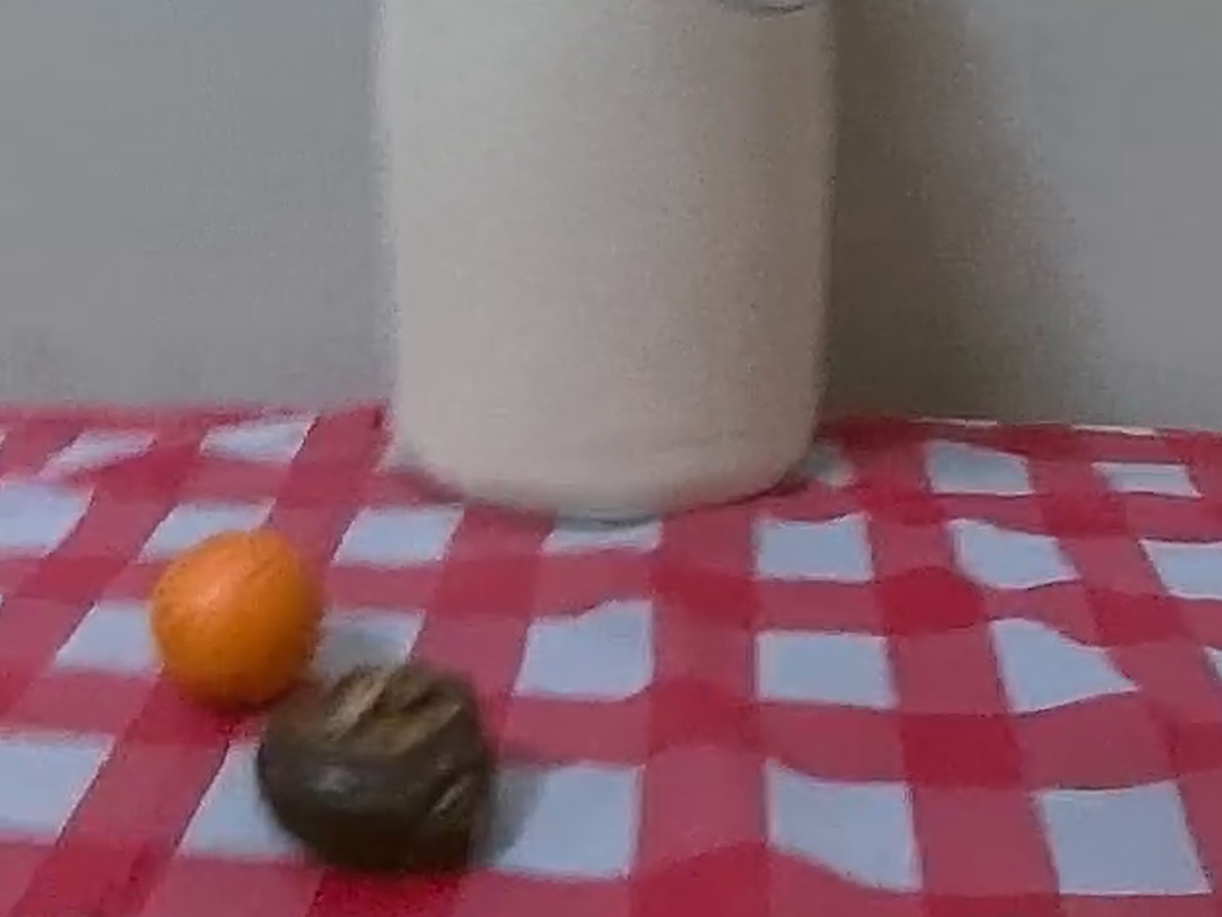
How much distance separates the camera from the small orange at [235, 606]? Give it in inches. Somewhere near 12 inches.
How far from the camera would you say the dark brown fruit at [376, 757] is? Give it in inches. 10 inches from the camera.
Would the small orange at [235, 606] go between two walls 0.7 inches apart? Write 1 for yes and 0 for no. 0
